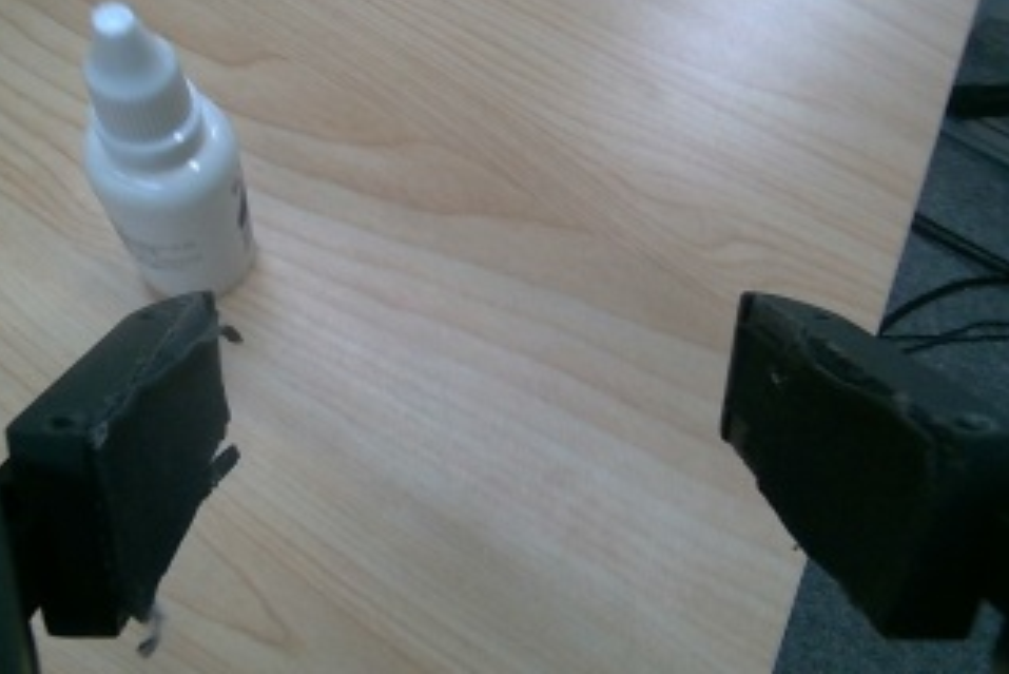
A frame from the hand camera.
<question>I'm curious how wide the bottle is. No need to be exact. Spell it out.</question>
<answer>three centimetres</answer>
